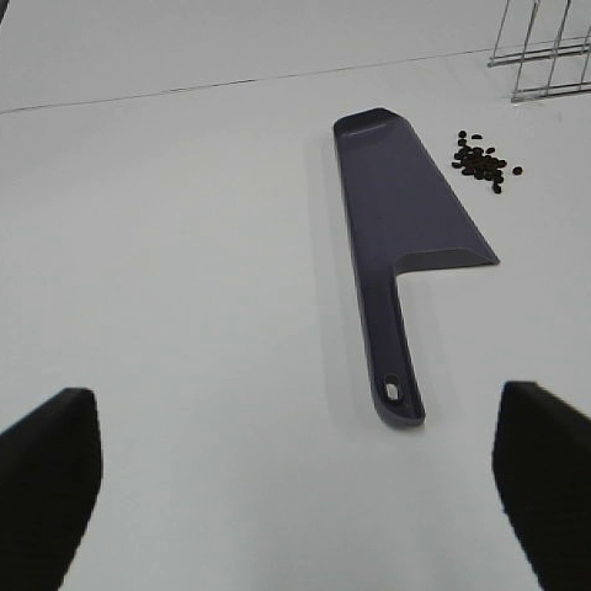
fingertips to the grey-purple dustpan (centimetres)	39.7
